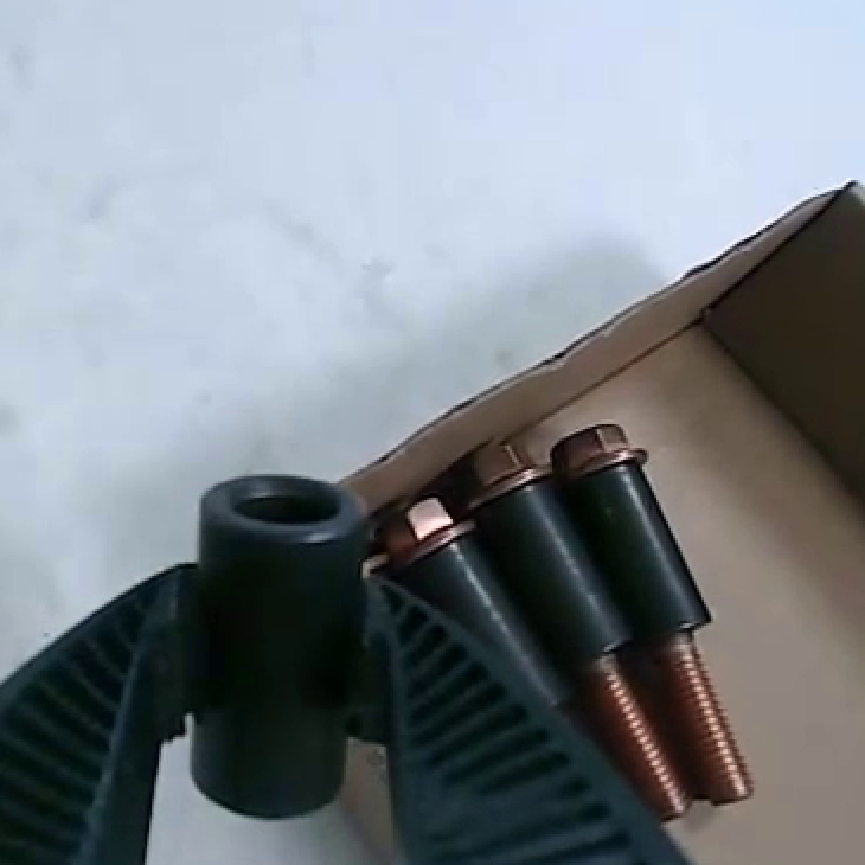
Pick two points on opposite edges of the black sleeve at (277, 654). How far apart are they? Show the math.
Real size ≈ 4.2 cm
Edges: (269, 819), (287, 478)
Size in the image = √((287 - 269)² + (819 - 478)²) = 341 px
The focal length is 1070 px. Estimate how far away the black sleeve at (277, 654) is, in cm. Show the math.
Depth = focal length × real size / size in the image = 1070 × 4.2 / 341 = 13.2 cm
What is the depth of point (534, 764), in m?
0.096
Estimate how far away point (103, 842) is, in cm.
9.0
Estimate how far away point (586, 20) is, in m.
0.303
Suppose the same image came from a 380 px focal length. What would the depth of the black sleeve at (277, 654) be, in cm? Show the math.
Depth = focal length × real size / size in the image = 380 × 4.2 / 341 = 4.7 cm
